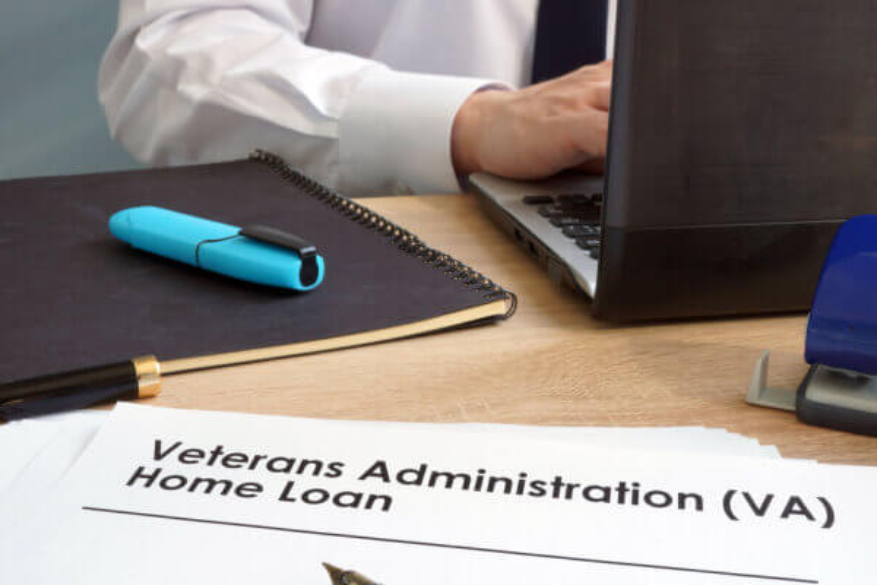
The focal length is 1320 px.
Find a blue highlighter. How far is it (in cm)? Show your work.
Pixel: (222, 247)
Endpoints: (110, 220), (323, 271)
Size in the image = √((323 − 110)² + (271 − 220)²) = 219 px
Real size ≈ 11.5 cm
Depth = focal length × real size ÷ size in the image = 1320 × 11.5 ÷ 219 = 69.3 cm
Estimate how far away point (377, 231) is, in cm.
76.8
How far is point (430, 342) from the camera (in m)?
0.65
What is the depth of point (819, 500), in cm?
52.0
